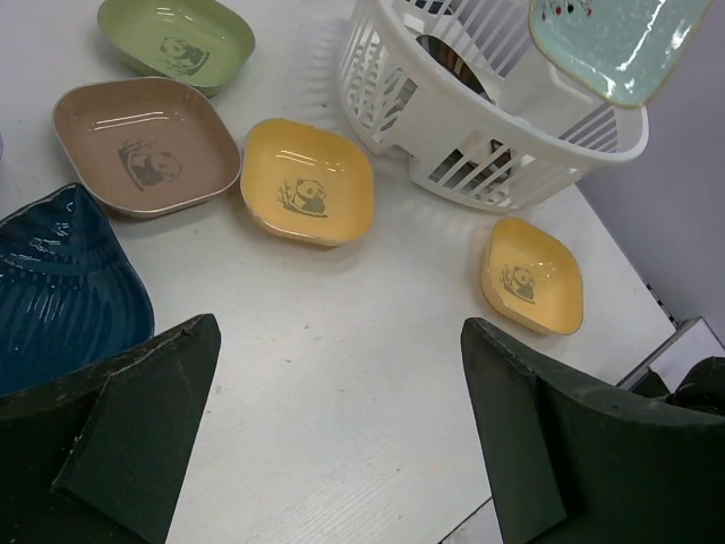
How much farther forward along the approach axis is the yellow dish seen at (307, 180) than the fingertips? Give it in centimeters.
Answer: around 31.6 cm
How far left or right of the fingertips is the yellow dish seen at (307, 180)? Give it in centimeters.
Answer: left by 4.9 cm
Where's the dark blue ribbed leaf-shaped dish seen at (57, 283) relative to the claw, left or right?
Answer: left
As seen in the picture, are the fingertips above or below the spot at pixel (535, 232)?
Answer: below
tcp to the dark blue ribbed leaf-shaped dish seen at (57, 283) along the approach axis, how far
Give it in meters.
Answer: around 0.127 m
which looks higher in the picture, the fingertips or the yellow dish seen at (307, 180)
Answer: the yellow dish seen at (307, 180)
